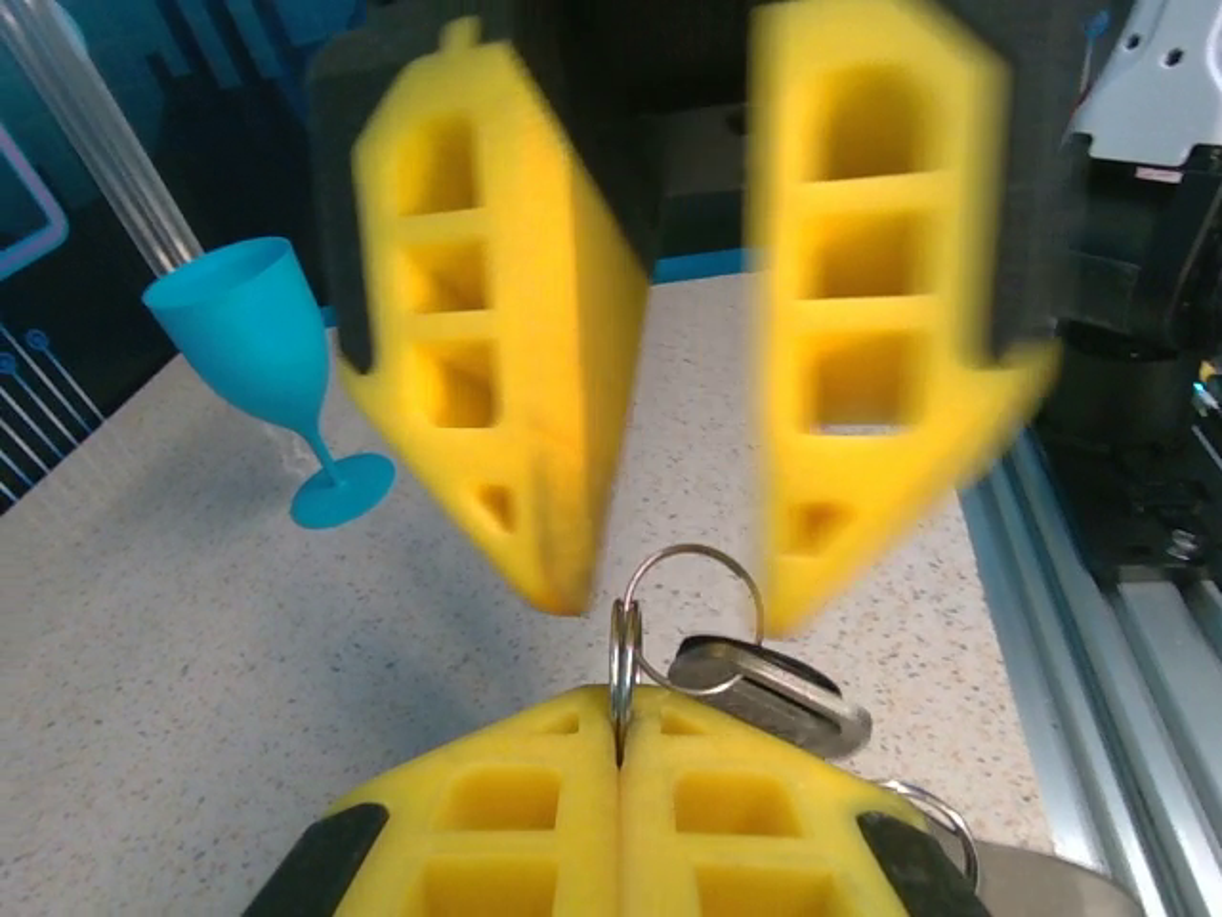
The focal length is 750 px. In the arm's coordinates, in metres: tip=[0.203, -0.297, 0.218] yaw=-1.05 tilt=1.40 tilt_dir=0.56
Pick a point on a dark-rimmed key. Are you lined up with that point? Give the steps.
Dark-rimmed key: at (768, 694)
Going straight down, the gripper lands at: (620, 730)
Error right in the picture: about 0.018 m
Error up in the picture: about 0.002 m
Picture right, in the arm's axes = (cos(yaw), sin(yaw)) = (cos(-1.05), sin(-1.05)) = (0.498, -0.867)
Picture up, in the arm's axes = (-sin(yaw), cos(yaw)) = (0.867, 0.498)
Move = error right * picture right + error up * picture up = 0.018 * (0.498, -0.867) + 0.002 * (0.867, 0.498) = (0.011, -0.015) m
Target = tip + move = (0.203, -0.297) + (0.011, -0.015) = (0.214, -0.312) m
Length of the move = sqrt(0.011^2 + (-0.015)^2) = 0.019 m
Lined up (within 0.02 m)? 0.019 < 0.02, so yes
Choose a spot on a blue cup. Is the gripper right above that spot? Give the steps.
Blue cup: at (258, 335)
Going straight down, the gripper lands at: (620, 730)
Error right in the picture: about -0.215 m
Error up in the picture: about 0.302 m
Picture right, in the arm's axes = (cos(yaw), sin(yaw)) = (cos(-1.05), sin(-1.05)) = (0.498, -0.867)
Picture up, in the arm's axes = (-sin(yaw), cos(yaw)) = (0.867, 0.498)
Move = error right * picture right + error up * picture up = -0.215 * (0.498, -0.867) + 0.302 * (0.867, 0.498) = (0.155, 0.337) m
Target = tip + move = (0.203, -0.297) + (0.155, 0.337) = (0.358, 0.040) m
Length of the move = sqrt(0.155^2 + 0.337^2) = 0.371 m
Lined up (within 0.02 m)? 0.371 >= 0.02, so no
